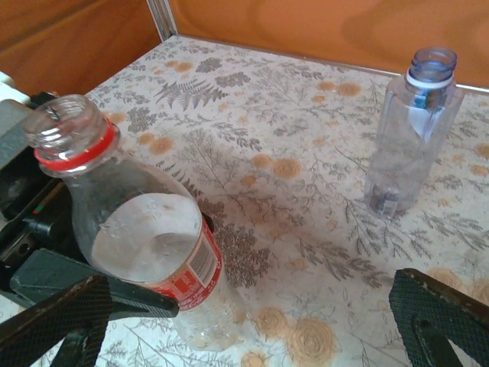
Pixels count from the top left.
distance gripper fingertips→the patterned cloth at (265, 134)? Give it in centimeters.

38.9 cm.

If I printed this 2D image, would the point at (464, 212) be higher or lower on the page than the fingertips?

Higher.

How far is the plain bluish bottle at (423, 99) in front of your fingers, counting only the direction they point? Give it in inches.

6.3 in.

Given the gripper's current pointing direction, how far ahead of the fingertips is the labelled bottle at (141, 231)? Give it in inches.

1.7 in.

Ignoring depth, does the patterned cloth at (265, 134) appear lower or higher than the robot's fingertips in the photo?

Higher.

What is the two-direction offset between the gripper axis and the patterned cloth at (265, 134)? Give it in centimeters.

2.8 cm to the right; 6.6 cm down.

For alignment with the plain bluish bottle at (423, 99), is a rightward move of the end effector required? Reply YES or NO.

YES.

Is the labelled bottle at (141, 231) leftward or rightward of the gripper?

Left.

